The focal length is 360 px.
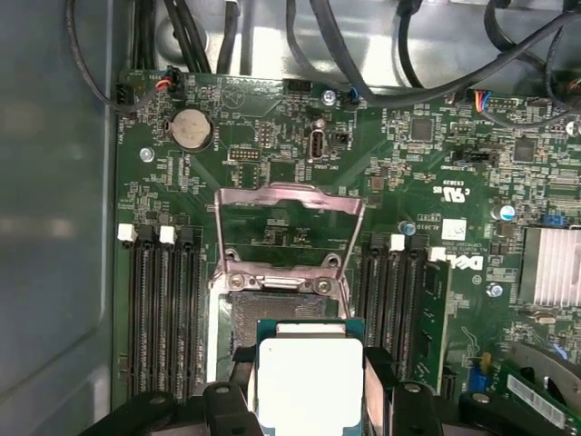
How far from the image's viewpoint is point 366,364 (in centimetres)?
13.5

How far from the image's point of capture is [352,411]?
143 mm

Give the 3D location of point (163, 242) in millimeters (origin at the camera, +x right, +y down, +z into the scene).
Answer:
(-66, 11, 187)

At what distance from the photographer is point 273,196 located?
0.634ft

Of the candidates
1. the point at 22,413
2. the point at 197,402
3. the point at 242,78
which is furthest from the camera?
the point at 242,78

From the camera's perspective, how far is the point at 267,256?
0.648 feet

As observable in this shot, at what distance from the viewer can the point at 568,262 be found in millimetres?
192

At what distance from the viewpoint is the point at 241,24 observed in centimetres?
20.3

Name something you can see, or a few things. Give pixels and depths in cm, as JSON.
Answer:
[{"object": "small white sticker", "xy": [455, 229], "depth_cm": 20.0}, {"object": "motherboard", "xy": [272, 154], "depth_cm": 19.4}]

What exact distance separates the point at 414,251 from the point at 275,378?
0.096 meters

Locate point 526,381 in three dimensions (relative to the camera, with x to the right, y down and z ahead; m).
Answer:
(0.110, 0.074, 0.165)

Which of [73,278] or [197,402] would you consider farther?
[73,278]

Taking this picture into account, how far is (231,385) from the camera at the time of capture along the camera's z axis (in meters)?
0.107

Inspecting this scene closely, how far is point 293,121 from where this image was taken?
193mm

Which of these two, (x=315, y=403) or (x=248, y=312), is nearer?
(x=315, y=403)

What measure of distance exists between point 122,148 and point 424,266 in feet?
0.569

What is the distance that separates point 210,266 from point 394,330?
108mm

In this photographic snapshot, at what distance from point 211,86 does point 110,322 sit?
0.139 m
